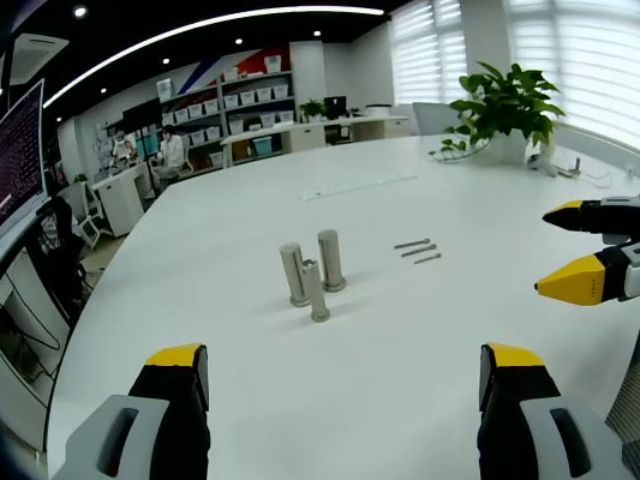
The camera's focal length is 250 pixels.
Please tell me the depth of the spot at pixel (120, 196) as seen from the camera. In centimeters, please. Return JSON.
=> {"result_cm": 249.8}
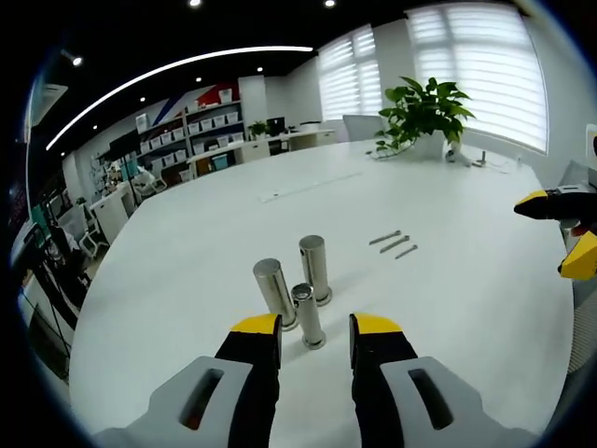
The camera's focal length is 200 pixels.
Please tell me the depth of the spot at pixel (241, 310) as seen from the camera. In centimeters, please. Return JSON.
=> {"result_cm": 17.3}
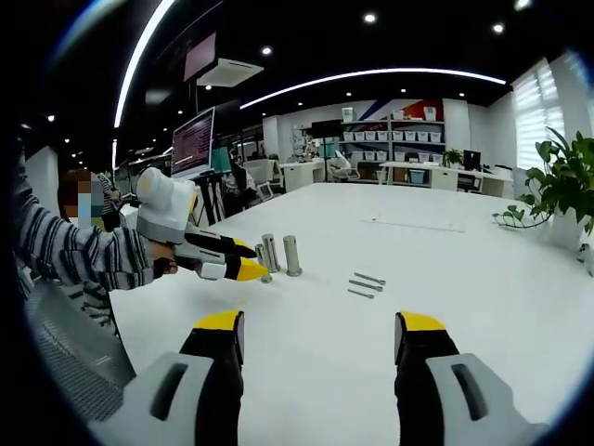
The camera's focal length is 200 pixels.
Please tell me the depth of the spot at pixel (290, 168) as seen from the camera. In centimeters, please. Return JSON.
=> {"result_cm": 364.4}
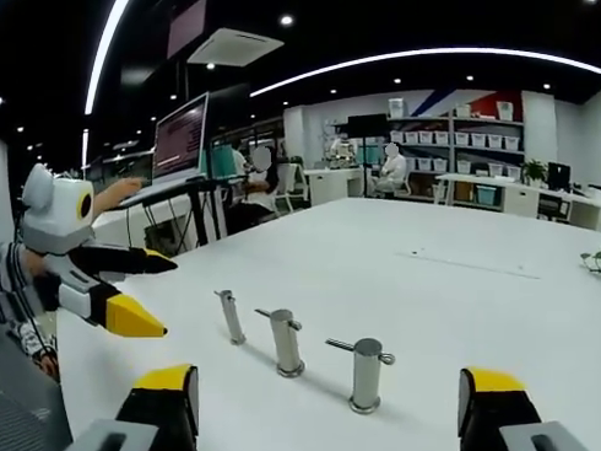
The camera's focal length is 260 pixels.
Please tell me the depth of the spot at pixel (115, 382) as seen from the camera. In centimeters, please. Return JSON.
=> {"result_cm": 18.8}
